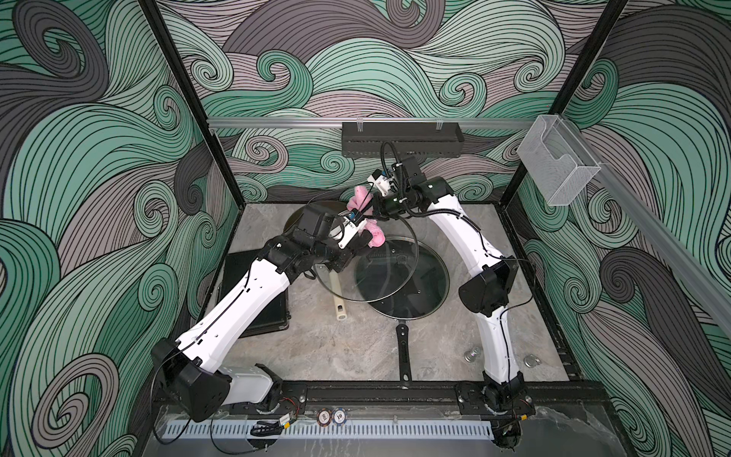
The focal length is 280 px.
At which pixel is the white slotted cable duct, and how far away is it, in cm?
(171, 430), 71.1 cm
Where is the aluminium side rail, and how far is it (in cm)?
(715, 291), 51.5 cm
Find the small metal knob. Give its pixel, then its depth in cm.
(469, 356), 80.4 cm
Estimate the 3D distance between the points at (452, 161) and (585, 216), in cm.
47.7
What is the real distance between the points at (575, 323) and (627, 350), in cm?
16.7
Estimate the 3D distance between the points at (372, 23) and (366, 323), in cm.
88.0
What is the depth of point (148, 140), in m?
0.740
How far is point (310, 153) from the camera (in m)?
1.091
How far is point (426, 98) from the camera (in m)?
0.923
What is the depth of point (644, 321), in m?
0.669
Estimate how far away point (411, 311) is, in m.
0.952
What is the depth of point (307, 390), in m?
0.763
